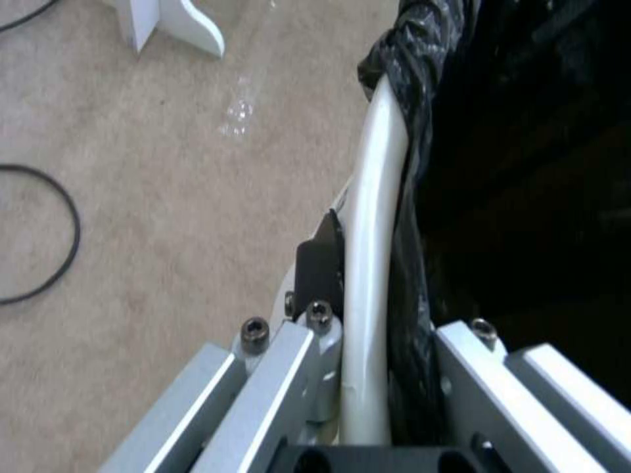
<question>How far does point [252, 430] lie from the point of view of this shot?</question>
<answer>0.063 meters</answer>
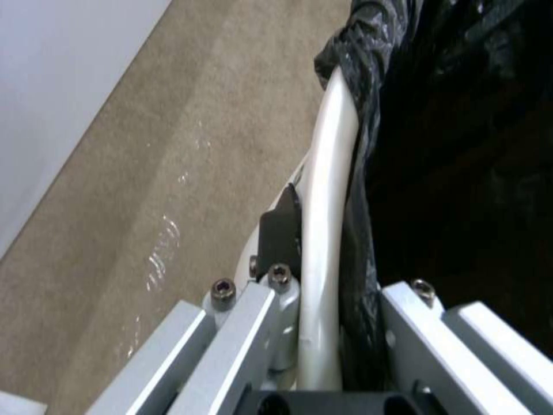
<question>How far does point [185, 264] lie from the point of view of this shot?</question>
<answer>0.540 meters</answer>
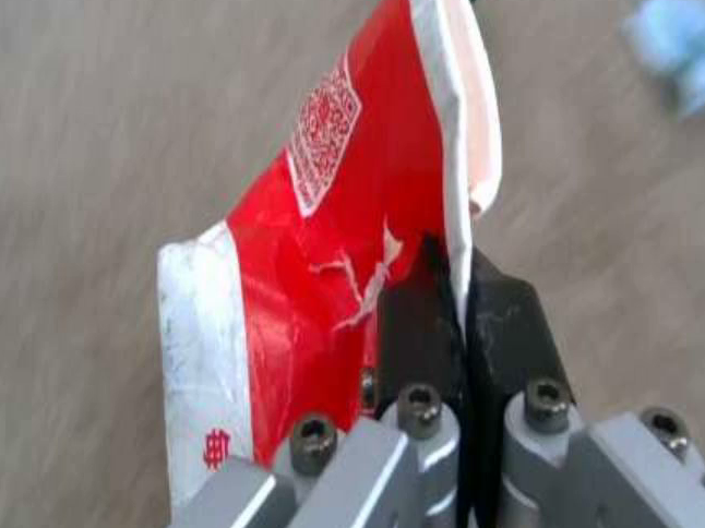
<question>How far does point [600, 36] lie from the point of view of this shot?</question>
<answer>0.442 meters</answer>
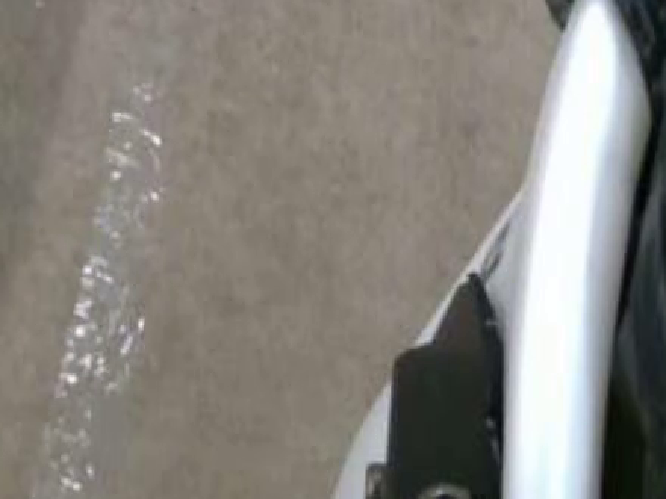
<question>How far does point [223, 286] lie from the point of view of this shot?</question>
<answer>0.586 meters</answer>
